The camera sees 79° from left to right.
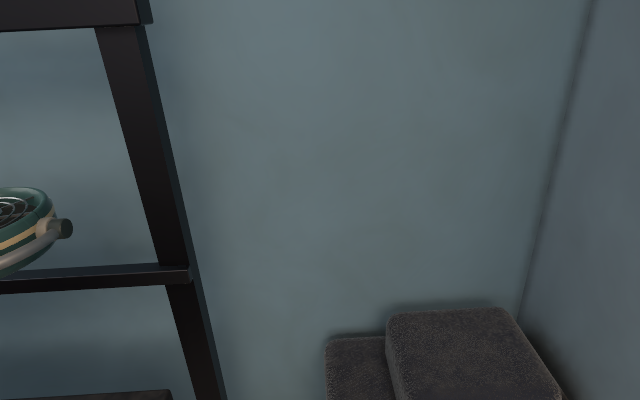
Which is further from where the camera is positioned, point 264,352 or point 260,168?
point 264,352

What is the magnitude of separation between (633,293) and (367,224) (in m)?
0.660

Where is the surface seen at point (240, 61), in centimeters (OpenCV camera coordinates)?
(-20.0, -34.8, 98.2)

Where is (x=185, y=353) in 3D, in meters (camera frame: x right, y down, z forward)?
(-0.356, 0.407, 1.036)

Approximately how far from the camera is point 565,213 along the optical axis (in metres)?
1.097

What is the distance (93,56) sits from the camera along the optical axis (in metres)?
0.964

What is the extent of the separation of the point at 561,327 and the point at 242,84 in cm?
113.6

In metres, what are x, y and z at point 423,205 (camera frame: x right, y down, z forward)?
(0.314, 0.017, 1.184)

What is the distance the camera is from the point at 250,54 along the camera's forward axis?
976mm

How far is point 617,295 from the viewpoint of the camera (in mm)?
922

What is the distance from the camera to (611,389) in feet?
3.146

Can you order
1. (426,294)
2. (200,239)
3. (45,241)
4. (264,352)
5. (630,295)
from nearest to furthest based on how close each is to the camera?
(45,241)
(630,295)
(200,239)
(426,294)
(264,352)

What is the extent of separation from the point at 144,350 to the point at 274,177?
831mm

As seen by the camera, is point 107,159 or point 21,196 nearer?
point 21,196

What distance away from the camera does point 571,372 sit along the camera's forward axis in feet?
3.642

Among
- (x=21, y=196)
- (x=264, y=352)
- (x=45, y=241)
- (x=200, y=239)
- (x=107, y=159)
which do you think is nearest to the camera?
(x=45, y=241)

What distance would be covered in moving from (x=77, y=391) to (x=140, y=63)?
1375mm

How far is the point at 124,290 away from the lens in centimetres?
128.2

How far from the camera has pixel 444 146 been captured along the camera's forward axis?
110.3cm

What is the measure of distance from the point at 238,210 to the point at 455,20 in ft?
2.537

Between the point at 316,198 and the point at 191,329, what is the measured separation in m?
0.490

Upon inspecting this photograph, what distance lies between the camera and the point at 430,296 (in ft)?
4.404

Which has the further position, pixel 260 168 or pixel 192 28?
pixel 260 168
